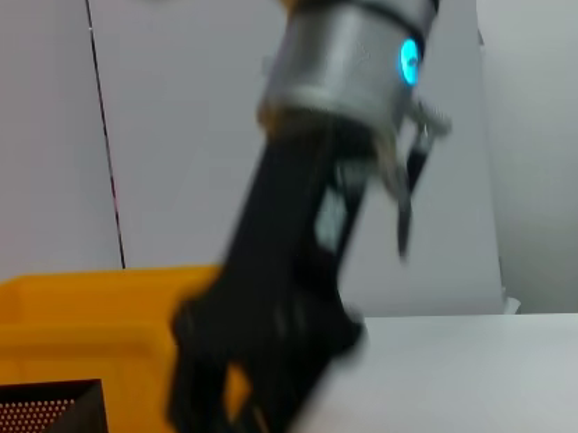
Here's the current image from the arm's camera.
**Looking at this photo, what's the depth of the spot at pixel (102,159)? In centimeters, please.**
That's 88.5 centimetres.

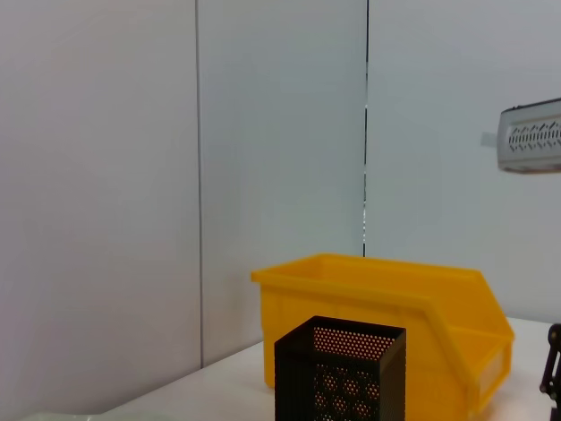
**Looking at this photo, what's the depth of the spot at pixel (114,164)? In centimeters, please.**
That's 49.3 centimetres.

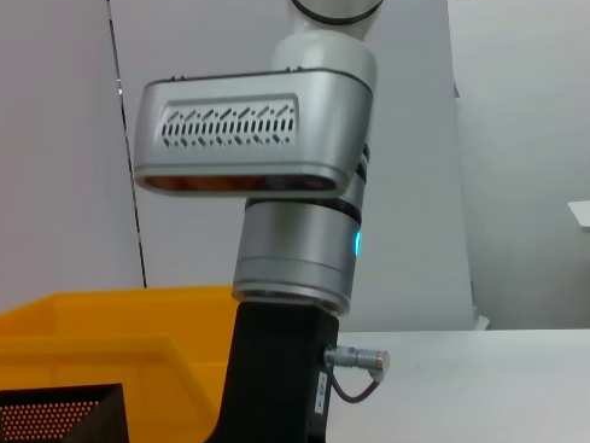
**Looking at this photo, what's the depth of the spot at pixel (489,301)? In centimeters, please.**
That's 243.8 centimetres.

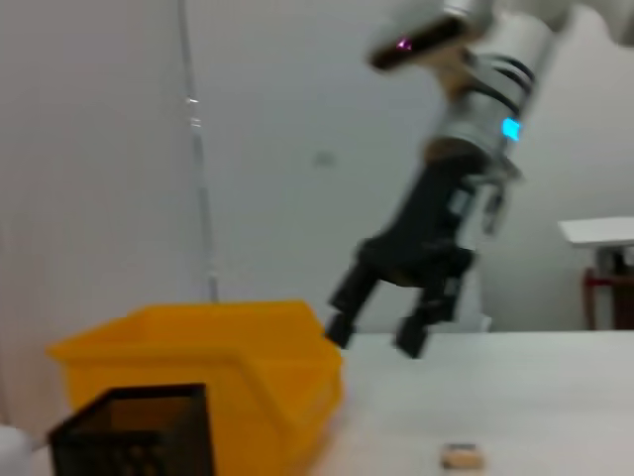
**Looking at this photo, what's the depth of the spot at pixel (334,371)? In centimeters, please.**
That's 53.7 centimetres.

